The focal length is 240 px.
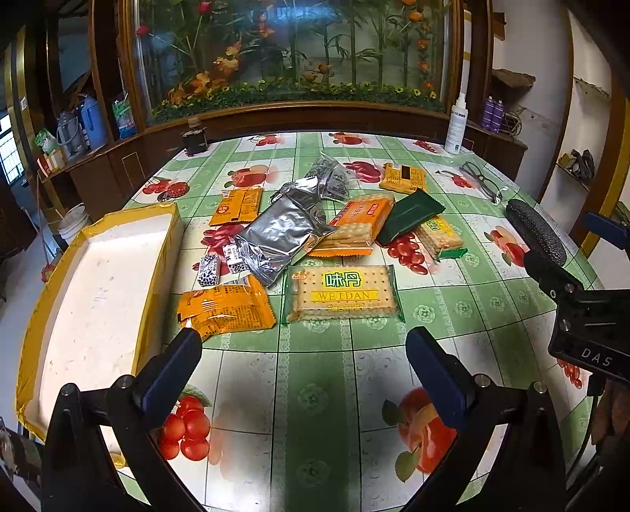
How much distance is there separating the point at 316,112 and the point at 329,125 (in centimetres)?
10.1

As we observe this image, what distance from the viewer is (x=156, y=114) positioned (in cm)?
101.6

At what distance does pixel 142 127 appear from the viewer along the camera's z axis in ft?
3.304

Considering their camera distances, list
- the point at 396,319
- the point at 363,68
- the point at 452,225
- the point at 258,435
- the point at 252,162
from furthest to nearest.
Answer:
the point at 363,68 > the point at 252,162 > the point at 452,225 > the point at 396,319 > the point at 258,435

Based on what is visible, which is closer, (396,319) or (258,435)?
(258,435)

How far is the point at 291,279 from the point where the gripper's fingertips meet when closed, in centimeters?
8.5

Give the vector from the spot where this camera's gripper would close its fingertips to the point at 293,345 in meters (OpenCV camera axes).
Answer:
(-0.008, 0.036, 0.058)

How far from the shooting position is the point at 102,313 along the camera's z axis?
0.198m

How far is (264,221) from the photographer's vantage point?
24.0 centimetres

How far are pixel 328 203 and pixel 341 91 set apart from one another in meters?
1.067

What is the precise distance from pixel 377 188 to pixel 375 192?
1.7 cm

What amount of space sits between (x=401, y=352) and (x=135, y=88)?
1.566 m

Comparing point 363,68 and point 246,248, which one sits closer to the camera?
point 246,248

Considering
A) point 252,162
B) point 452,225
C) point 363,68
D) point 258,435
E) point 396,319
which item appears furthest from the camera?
point 363,68

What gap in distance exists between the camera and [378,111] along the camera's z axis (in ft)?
3.466

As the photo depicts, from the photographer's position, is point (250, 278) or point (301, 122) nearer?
point (250, 278)

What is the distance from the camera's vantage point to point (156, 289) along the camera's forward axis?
18.2 cm

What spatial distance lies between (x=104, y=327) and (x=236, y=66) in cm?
126.1

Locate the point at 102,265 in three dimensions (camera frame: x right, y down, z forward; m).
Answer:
(-0.272, 0.009, 0.246)

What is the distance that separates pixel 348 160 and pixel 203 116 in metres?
0.992

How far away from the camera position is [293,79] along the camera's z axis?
100.4cm

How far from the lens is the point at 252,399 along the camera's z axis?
156mm

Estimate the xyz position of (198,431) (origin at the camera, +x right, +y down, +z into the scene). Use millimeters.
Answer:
(-77, 128, 133)

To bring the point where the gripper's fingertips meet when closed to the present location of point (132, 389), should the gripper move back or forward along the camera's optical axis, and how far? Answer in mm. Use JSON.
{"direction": "back", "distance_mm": 73}

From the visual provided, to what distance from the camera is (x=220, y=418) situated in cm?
14.4

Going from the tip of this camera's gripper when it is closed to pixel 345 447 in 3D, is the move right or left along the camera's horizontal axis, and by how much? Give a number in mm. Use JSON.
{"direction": "right", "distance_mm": 30}

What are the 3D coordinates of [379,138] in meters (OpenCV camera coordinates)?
(0.193, -0.302, 0.539)
